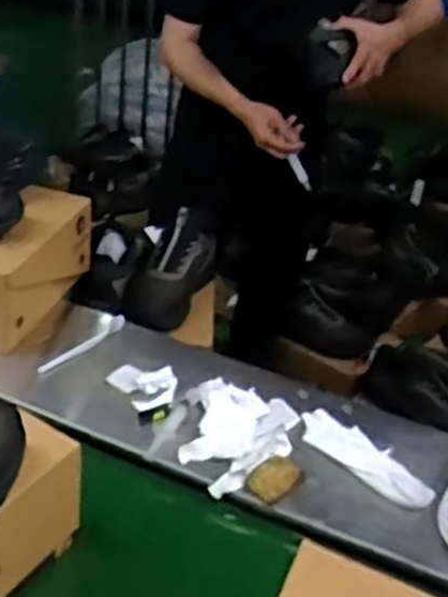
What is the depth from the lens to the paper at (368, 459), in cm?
102.5
